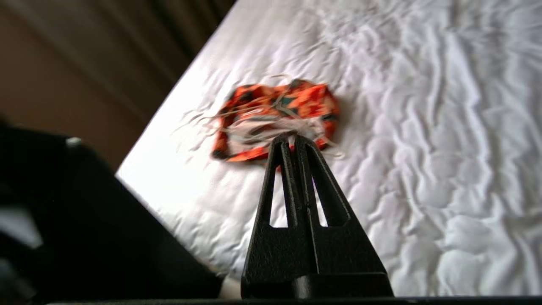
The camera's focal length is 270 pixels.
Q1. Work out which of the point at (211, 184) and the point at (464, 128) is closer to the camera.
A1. the point at (464, 128)

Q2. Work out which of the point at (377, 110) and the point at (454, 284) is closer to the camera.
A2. the point at (454, 284)

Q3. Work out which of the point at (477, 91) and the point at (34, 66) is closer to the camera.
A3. the point at (477, 91)

